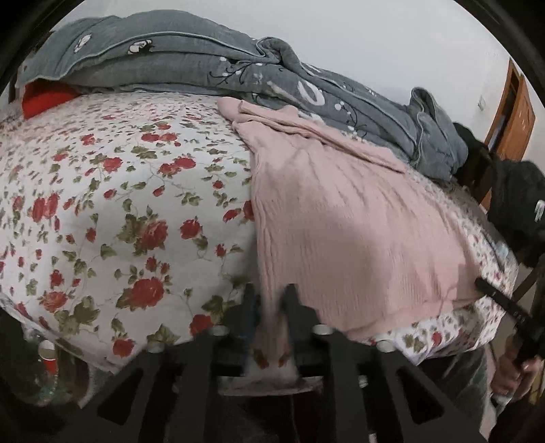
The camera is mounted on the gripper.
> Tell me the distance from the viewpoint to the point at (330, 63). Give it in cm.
65.4
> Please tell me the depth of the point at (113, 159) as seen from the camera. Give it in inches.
5.5
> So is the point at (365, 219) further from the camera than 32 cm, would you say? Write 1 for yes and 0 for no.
0
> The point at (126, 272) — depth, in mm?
114
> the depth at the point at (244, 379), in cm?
9.9
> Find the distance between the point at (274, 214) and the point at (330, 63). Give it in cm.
94.1
